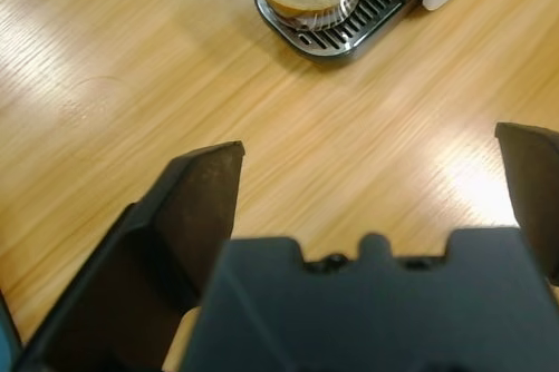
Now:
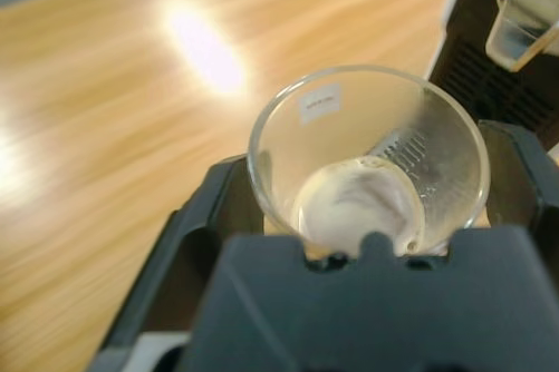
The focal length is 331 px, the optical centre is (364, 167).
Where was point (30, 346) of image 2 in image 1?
out of view
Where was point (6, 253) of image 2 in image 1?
out of view
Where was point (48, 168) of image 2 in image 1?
out of view
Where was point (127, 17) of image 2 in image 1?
out of view
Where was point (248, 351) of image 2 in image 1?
on the gripper
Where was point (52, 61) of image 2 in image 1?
out of view
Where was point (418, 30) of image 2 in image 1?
out of view
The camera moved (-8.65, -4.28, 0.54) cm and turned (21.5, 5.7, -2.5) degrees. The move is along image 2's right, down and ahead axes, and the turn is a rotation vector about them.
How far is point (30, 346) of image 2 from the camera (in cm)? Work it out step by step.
Same point in image 1: out of view, so can't triangulate
Estimated depth ≈ 17.2 cm
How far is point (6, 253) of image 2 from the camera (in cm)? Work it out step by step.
Same point in image 1: out of view, so can't triangulate
Estimated depth ≈ 19.1 cm
